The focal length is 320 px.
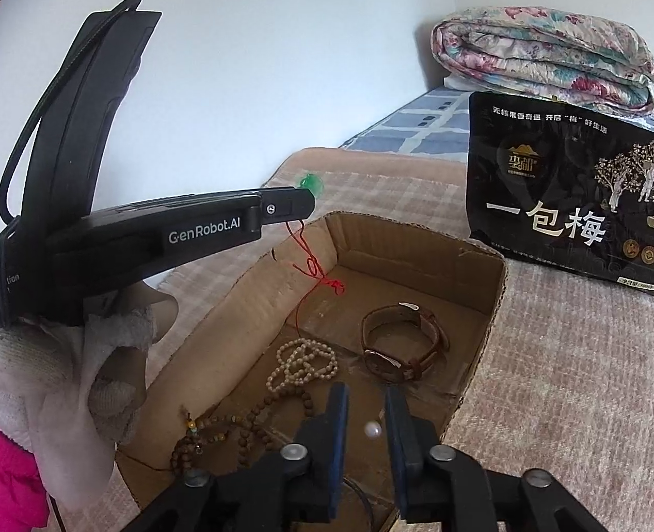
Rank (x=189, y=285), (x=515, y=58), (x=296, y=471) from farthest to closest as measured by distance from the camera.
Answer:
(x=515, y=58)
(x=189, y=285)
(x=296, y=471)

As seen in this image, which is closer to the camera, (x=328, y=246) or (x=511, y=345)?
(x=511, y=345)

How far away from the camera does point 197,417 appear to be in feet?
0.696

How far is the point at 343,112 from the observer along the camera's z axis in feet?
2.077

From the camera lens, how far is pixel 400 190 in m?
0.396

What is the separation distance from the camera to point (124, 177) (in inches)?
13.02

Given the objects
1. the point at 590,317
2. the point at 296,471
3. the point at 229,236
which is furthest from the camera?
the point at 590,317

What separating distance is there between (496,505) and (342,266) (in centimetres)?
26.2

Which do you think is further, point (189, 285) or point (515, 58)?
point (515, 58)

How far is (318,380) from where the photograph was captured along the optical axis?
0.223 meters

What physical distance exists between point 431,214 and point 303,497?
1.089 ft

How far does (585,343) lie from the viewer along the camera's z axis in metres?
0.178

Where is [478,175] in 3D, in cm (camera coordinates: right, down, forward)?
(12.4, -8.0, 23.9)

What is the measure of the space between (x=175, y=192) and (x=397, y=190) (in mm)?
298

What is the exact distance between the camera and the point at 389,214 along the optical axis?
1.194 feet

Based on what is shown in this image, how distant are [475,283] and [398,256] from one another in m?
0.067

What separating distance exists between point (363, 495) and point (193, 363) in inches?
5.81

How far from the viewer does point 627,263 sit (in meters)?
0.183

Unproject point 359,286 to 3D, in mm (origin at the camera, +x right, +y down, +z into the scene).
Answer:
(28, 18, 280)

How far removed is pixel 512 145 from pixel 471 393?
196mm

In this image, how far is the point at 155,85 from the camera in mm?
322

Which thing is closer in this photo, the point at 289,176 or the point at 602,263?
the point at 602,263

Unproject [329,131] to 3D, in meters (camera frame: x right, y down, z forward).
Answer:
(0.000, -0.278, 0.617)
